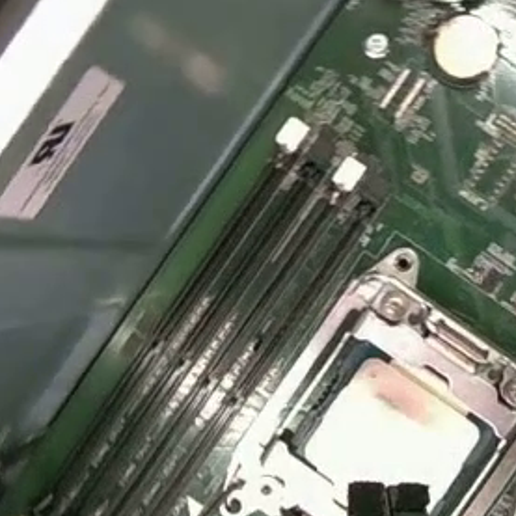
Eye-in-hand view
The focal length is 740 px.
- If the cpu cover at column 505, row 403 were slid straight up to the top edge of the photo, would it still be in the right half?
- Yes
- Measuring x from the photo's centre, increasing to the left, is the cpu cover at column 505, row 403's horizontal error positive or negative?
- Negative
